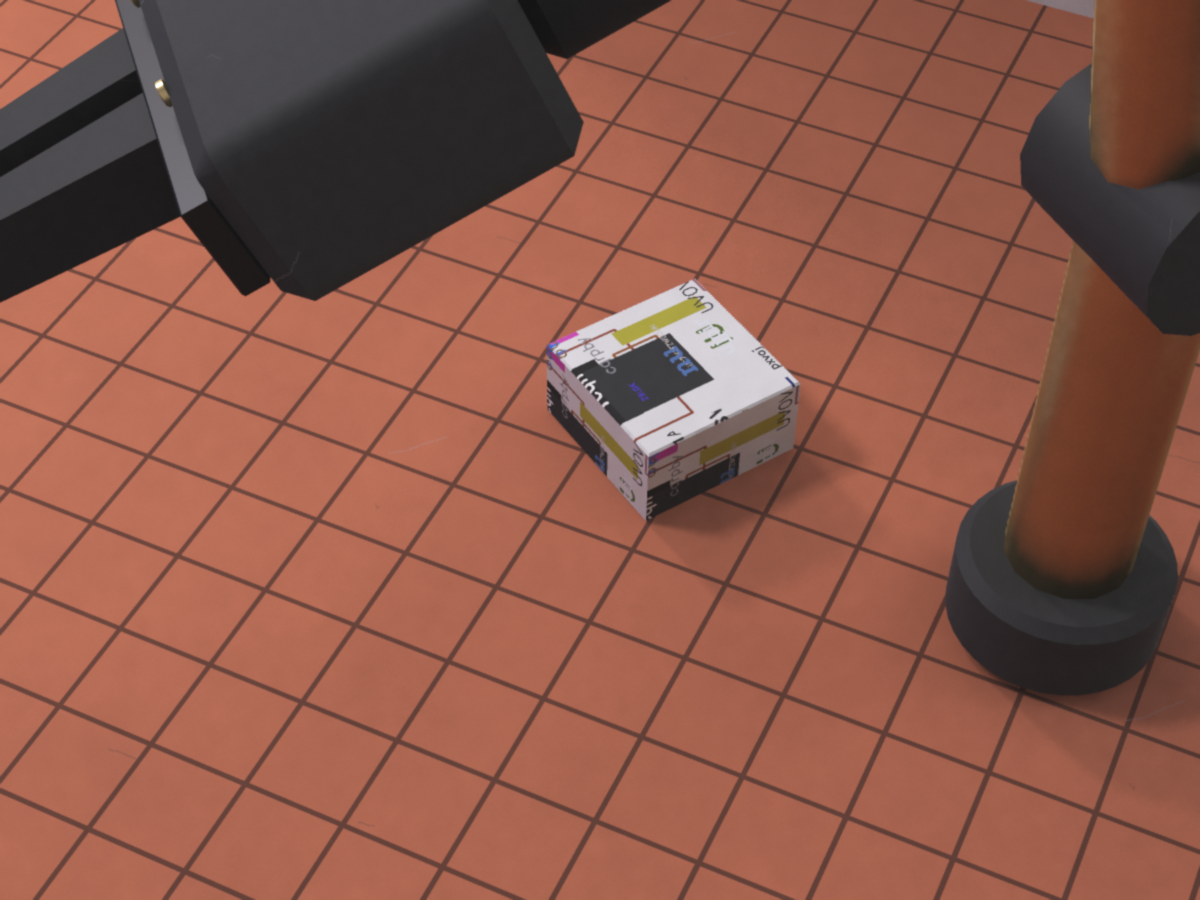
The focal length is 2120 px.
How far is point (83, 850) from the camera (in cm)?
65.3
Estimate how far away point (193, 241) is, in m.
0.844
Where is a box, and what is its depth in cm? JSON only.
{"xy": [671, 397], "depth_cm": 74.0}
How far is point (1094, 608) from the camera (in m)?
0.678
